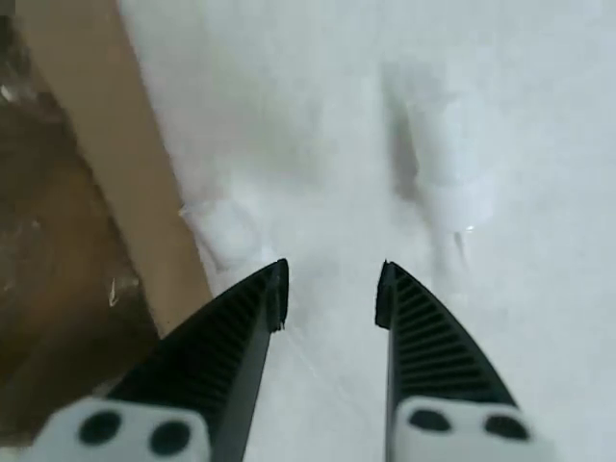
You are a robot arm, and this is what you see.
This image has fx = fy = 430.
what is distance of the tan box wall at 107,144 to the camera
I need it in inches. It's about 6.2 in away.
what is distance of point 199,76 to the camera
I need it in inches. It's about 5.9 in away.
what is distance of point 217,73 to the camera
I need it in inches. It's about 5.9 in away.
what is distance of point 81,187 to the camera
I need it in inches. It's about 6.5 in away.
what is distance of point 288,243 to the camera
I need it in inches. It's about 7.0 in away.
